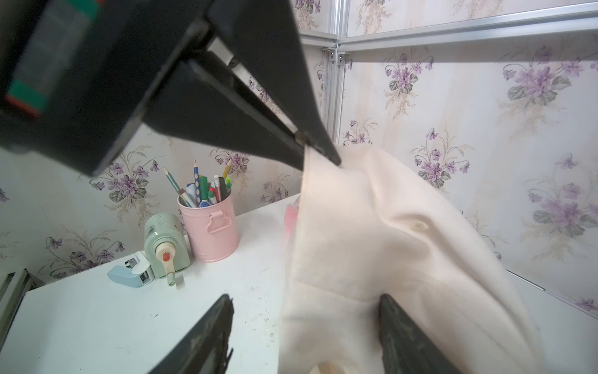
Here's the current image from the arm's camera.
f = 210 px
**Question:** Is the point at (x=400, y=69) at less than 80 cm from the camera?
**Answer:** Yes.

